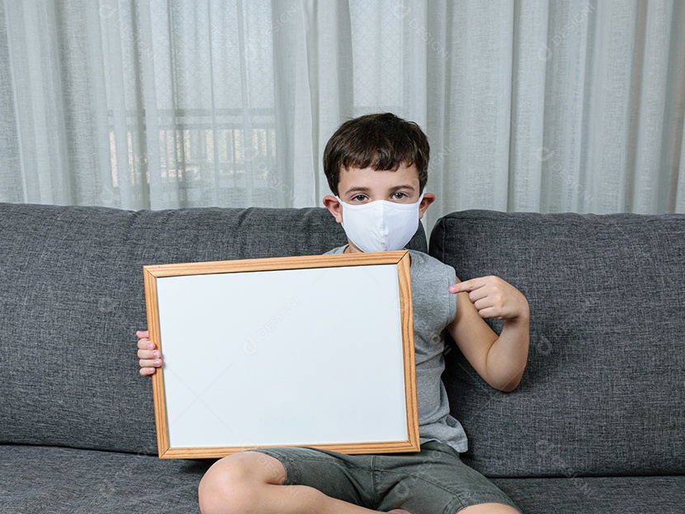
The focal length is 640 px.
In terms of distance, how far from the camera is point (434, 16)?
1762 mm

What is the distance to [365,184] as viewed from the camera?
1.14 m

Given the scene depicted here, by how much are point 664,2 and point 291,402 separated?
4.75 ft

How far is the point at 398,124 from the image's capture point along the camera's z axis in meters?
1.22

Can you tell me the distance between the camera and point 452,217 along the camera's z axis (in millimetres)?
1373

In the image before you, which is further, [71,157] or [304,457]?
[71,157]

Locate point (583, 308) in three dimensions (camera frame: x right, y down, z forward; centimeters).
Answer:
(46, 10, 121)

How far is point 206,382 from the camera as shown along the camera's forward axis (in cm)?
114

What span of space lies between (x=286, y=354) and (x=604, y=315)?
1.98ft

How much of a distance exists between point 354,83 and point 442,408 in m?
0.98

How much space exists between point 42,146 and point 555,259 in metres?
1.45

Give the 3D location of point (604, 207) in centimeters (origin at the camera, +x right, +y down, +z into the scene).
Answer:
(74, -14, 180)

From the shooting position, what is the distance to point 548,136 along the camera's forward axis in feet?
5.94

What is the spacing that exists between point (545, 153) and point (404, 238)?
842mm

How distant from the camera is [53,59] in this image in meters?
1.81

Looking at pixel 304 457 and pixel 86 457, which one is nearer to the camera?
pixel 304 457

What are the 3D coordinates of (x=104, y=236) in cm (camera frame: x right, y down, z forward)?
(-50, -4, 133)

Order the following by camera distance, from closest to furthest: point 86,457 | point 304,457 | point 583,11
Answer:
point 304,457 < point 86,457 < point 583,11

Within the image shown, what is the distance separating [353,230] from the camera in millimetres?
1151

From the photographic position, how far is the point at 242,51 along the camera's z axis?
1782 mm

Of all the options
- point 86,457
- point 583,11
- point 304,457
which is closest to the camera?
point 304,457

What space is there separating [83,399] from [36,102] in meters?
0.98
